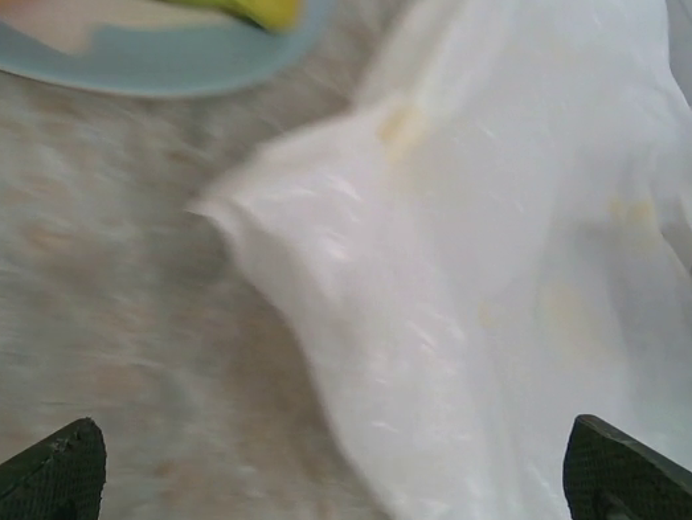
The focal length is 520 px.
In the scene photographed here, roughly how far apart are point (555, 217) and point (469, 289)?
0.102m

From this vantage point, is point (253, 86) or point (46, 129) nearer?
point (46, 129)

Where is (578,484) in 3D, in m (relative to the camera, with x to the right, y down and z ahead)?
(0.041, 0.039, 0.091)

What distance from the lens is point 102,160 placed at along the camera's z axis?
0.174m

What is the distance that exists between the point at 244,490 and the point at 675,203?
418mm

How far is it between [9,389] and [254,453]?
7.4 cm

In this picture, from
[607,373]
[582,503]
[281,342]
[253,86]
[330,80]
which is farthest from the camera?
[607,373]

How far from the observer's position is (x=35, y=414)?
13.6cm

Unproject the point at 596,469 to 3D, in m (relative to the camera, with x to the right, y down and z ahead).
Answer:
(0.041, 0.034, 0.085)

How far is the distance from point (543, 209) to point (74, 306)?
0.256 meters

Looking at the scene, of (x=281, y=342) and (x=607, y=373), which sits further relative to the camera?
(x=607, y=373)

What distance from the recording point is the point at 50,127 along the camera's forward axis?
0.550 feet

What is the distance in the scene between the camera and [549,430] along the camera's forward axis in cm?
24.7

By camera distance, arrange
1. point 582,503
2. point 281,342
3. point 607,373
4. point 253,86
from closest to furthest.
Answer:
point 582,503
point 281,342
point 253,86
point 607,373

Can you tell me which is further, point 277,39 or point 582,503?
point 277,39

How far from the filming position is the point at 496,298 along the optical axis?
26.2 cm

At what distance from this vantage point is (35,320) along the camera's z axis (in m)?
0.145

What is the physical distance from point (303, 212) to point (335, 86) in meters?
0.135

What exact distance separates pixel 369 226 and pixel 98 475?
0.312 feet

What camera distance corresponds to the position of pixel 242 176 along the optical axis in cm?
13.9

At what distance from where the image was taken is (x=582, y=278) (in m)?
0.314

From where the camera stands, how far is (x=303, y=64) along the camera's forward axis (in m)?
0.248

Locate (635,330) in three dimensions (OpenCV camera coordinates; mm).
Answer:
(180, 44, 326)
